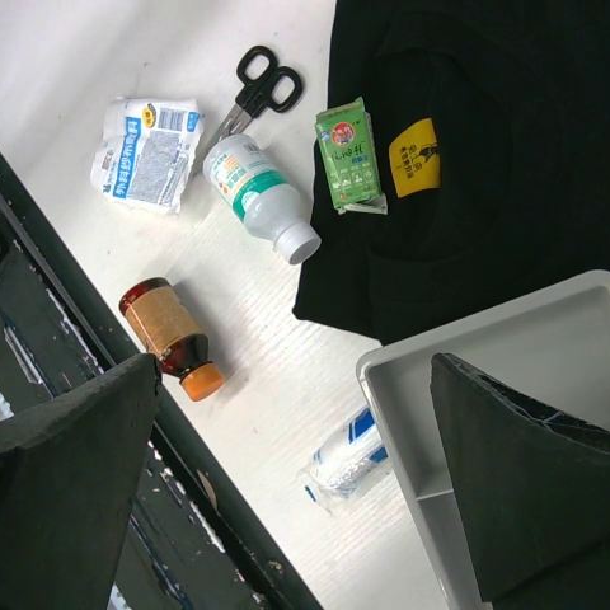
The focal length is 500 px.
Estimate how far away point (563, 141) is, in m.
0.28
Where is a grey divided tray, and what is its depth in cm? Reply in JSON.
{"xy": [567, 343], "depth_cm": 28.1}
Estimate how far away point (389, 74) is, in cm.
32.4
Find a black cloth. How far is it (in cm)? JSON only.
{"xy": [567, 108], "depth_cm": 28.1}
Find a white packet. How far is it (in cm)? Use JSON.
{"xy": [145, 155], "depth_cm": 41.0}
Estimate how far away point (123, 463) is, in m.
0.12
